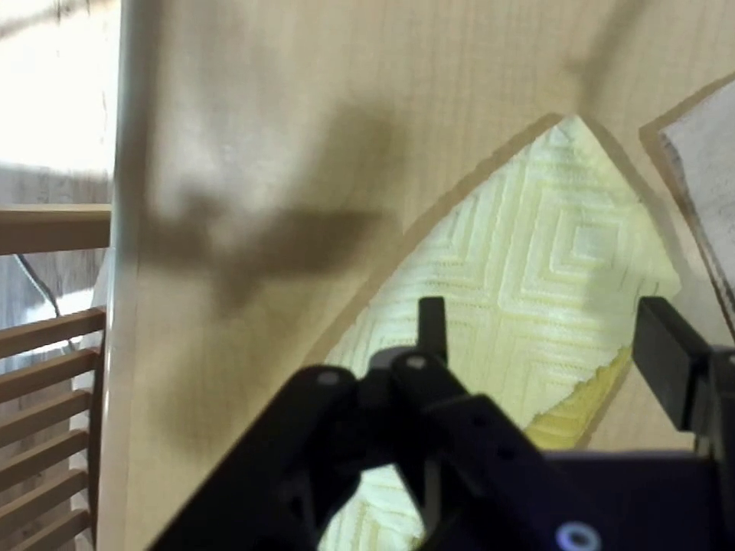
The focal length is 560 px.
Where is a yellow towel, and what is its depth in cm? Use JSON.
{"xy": [543, 257], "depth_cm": 27.5}
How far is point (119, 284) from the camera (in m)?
0.342
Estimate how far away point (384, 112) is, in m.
0.311
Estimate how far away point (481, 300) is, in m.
0.276
